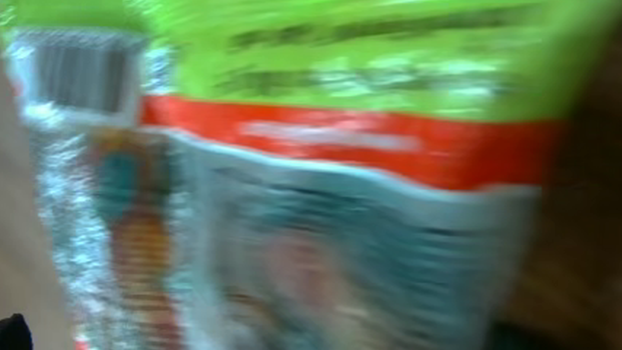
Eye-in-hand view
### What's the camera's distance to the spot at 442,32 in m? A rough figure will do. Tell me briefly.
Roughly 0.06m.

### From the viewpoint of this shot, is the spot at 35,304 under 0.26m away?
Yes.

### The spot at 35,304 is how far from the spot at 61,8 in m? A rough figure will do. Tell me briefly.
It comes to 0.15m.

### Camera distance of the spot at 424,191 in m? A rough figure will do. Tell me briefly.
It's 0.07m away.

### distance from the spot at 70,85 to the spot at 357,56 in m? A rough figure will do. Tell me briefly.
~0.08m

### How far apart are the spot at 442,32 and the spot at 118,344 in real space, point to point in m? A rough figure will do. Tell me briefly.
0.11m

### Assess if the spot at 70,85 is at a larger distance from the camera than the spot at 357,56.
Yes.

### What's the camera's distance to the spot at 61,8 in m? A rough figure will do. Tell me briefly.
It's 0.11m away.

